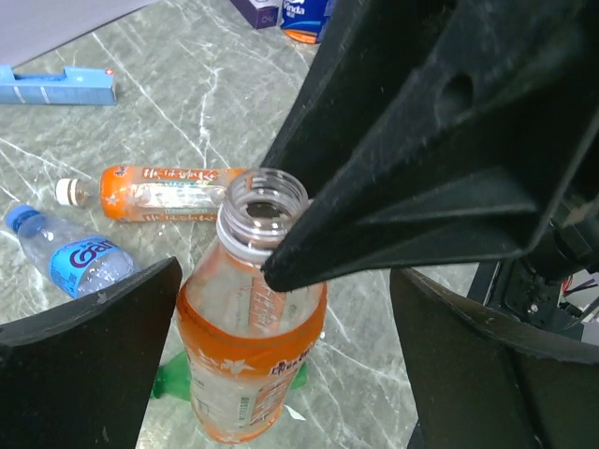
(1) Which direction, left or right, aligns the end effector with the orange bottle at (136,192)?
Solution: left
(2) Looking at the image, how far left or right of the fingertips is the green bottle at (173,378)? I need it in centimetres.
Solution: left: 11.0 centimetres
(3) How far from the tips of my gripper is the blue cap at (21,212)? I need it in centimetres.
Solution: 37.4 centimetres
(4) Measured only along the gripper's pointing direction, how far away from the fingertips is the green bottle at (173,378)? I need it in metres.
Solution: 0.024 metres
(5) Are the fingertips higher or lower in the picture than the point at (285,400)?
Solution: higher
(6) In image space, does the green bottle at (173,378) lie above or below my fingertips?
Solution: below
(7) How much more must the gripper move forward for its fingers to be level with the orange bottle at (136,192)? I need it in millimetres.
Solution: 199 millimetres
